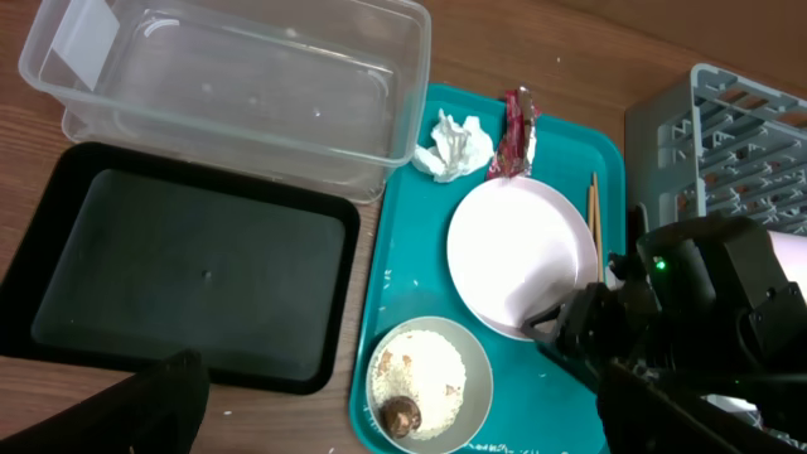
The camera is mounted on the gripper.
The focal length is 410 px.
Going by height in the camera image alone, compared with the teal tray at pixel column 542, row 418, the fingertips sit higher.
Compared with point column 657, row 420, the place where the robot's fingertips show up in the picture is higher.
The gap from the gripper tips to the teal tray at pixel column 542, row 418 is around 404 mm.
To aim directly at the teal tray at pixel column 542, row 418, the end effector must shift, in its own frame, down.
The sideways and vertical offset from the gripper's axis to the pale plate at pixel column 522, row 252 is 137 mm right and 164 mm down.
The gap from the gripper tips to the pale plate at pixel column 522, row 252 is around 408 mm.
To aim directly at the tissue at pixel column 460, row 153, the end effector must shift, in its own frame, down.
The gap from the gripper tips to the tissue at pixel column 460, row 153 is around 387 mm.
